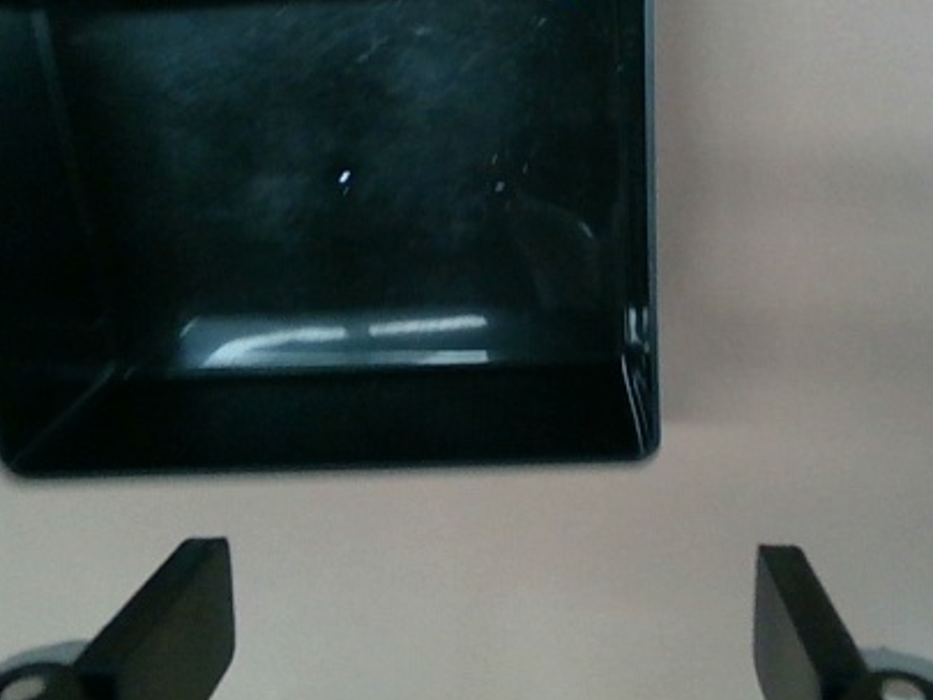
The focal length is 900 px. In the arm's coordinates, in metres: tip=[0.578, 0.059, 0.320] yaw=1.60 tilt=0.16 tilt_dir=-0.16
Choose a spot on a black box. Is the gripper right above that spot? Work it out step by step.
Black box: pixel (646, 173)
Going straight down, the gripper lands at: (552, 187)
Error right in the image ≈ 0.045 m
Error up in the image ≈ 0.025 m
Image right, in the arm's axes = (cos(yaw), sin(yaw)) = (cos(1.60), sin(1.60)) = (-0.029, 1.000)
Image up, in the arm's axes = (-sin(yaw), cos(yaw)) = (-1.000, -0.029)
Move = error right * image right + error up * image up = 0.045 * (-0.029, 1.000) + 0.025 * (-1.000, -0.029) = (-0.026, 0.044) m
Goal = tip + move = (0.578, 0.059) + (-0.026, 0.044) = (0.552, 0.103) m
Length of the move = sqrt((-0.026)^2 + 0.044^2) = 0.051 m
Lined up (within 0.02 m)? 0.051 >= 0.02, so no
